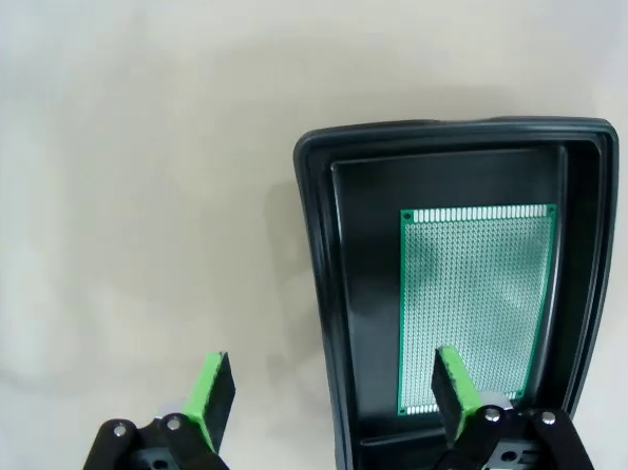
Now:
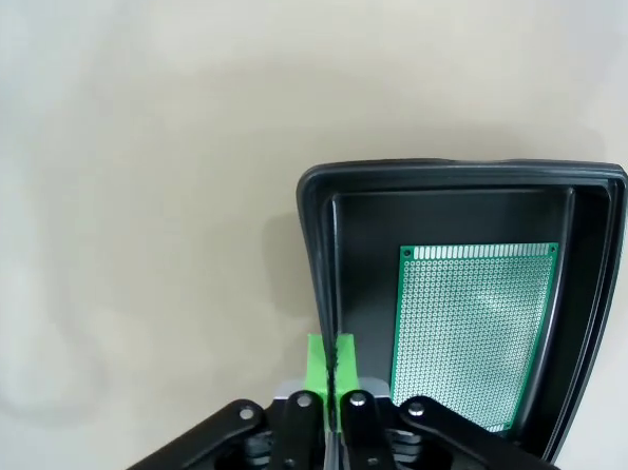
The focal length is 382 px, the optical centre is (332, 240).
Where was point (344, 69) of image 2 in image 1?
[341, 42]
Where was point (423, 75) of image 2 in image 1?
[417, 48]
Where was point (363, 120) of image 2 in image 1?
[360, 91]
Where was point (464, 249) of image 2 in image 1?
[463, 211]
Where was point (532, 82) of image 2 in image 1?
[524, 55]
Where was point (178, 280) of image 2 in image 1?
[182, 250]
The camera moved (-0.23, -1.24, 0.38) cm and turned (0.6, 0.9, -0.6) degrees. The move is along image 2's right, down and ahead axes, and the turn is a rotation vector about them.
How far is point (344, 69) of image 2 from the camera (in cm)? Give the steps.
In image 1: (341, 42)
Lens distortion: too large to triangulate
Estimated depth ≈ 13.8 cm
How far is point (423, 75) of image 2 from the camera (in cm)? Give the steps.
In image 1: (417, 48)
Lens distortion: too large to triangulate
Estimated depth ≈ 13.9 cm
